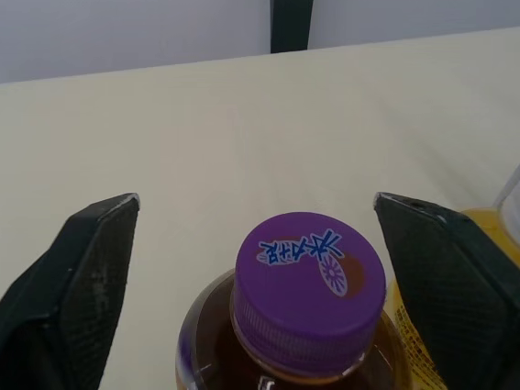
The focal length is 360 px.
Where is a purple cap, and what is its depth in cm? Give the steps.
Pixel: (309, 297)
Opposite edges: (287, 372), (326, 217)
Apparent size = √((326 - 287)² + (372 - 217)²) = 160 px
Physical size ≈ 3.6 cm
Depth = focal length · physical size / apparent size = 360 · 3.6 / 160 = 8.1 cm
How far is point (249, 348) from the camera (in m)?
0.078
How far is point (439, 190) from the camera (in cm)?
28.9
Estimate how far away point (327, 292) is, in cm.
7.6
